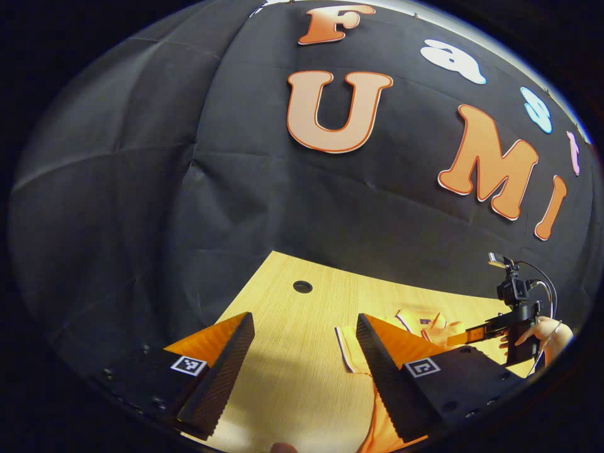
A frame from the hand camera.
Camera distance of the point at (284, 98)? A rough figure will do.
Its depth is about 510 mm.
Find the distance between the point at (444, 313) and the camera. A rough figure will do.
Depth: 471 mm.
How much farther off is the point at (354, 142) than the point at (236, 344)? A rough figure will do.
Around 404 mm, I think.
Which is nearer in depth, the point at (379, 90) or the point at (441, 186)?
The point at (379, 90) is the nearer one.
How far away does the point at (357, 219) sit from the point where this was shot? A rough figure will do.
I'd say 602 mm.
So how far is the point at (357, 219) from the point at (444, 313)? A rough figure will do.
Roughly 467 mm in a straight line.
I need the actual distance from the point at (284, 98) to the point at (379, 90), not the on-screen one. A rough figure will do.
290 mm or so.
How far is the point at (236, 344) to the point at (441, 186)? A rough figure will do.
About 611 mm.
